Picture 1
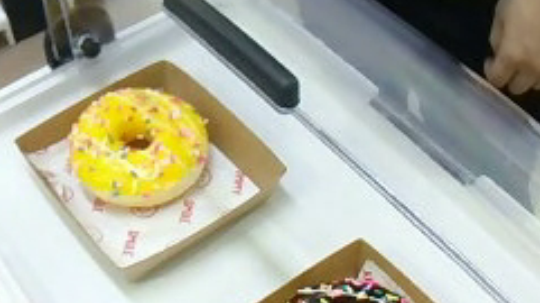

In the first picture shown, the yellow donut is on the left.
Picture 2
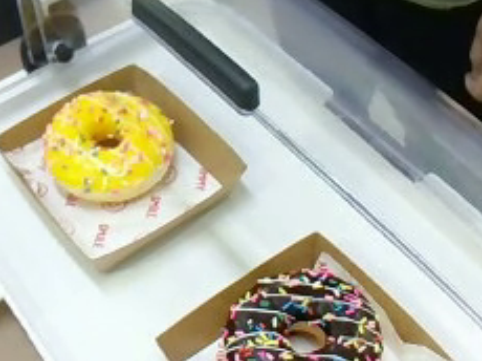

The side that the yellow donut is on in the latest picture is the left.
